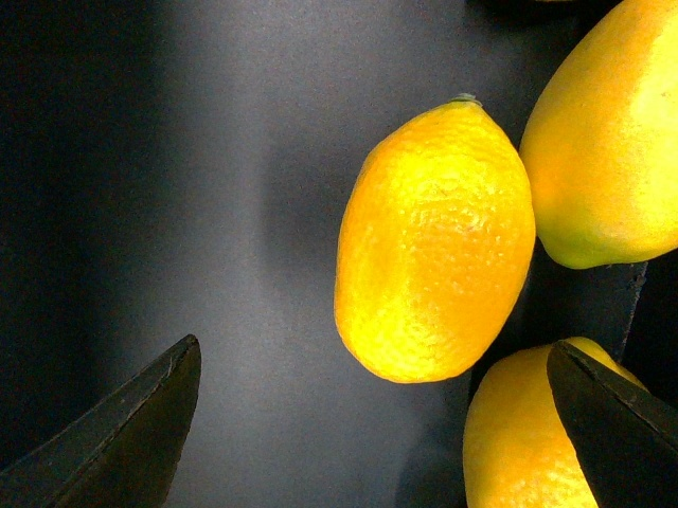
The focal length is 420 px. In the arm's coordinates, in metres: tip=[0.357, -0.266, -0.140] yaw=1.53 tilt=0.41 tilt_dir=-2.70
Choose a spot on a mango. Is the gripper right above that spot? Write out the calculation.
Mango: at (604, 138)
Going straight down, the gripper lands at: (377, 339)
Error right in the image: about 0.052 m
Error up in the image: about 0.052 m
Image right, in the arm's axes = (cos(yaw), sin(yaw)) = (cos(1.53), sin(1.53)) = (0.041, 0.999)
Image up, in the arm's axes = (-sin(yaw), cos(yaw)) = (-0.999, 0.041)
Move = error right * image right + error up * image up = 0.052 * (0.041, 0.999) + 0.052 * (-0.999, 0.041) = (-0.050, 0.054) m
New position = tip + move = (0.357, -0.266) + (-0.050, 0.054) = (0.307, -0.212) m
Length of the move = sqrt((-0.050)^2 + 0.054^2) = 0.074 m
Lined up (within 0.02 m)? 0.074 >= 0.02, so no
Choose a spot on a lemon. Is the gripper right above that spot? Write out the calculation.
Lemon: at (435, 243)
Going straight down, the gripper lands at: (377, 339)
Error right in the image: about 0.013 m
Error up in the image: about 0.026 m
Image right, in the arm's axes = (cos(yaw), sin(yaw)) = (cos(1.53), sin(1.53)) = (0.041, 0.999)
Image up, in the arm's axes = (-sin(yaw), cos(yaw)) = (-0.999, 0.041)
Move = error right * image right + error up * image up = 0.013 * (0.041, 0.999) + 0.026 * (-0.999, 0.041) = (-0.025, 0.014) m
New position = tip + move = (0.357, -0.266) + (-0.025, 0.014) = (0.332, -0.252) m
Length of the move = sqrt((-0.025)^2 + 0.014^2) = 0.029 m
Lined up (within 0.02 m)? 0.029 >= 0.02, so no
